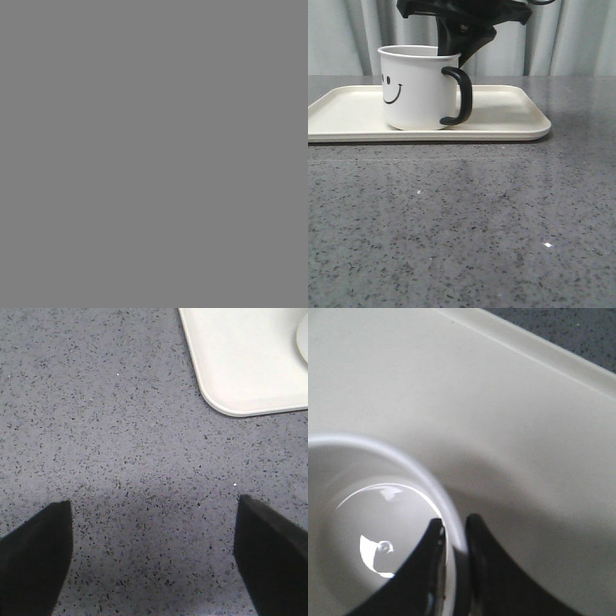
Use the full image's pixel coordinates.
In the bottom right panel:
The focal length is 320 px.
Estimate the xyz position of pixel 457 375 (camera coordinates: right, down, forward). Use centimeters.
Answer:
(-0.3, -5.7, 20.8)

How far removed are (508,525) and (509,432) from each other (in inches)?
2.24

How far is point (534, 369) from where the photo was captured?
20.5cm

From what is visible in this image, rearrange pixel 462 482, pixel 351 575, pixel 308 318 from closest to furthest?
pixel 351 575, pixel 462 482, pixel 308 318

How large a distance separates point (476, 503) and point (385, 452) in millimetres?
75

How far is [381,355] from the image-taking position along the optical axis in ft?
0.698

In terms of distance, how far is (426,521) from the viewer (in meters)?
0.178

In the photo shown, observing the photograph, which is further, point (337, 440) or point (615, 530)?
point (615, 530)

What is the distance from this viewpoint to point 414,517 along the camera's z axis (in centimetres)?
17.7

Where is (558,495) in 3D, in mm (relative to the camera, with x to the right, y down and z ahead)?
(57, 20, 190)

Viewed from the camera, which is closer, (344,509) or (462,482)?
(344,509)

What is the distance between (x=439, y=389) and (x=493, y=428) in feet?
0.145

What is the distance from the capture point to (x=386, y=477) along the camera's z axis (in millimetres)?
168

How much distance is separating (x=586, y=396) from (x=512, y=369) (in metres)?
0.049

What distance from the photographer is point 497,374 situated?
20.6cm

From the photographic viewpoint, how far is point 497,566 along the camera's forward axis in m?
0.081

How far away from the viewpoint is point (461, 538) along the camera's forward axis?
9.9cm
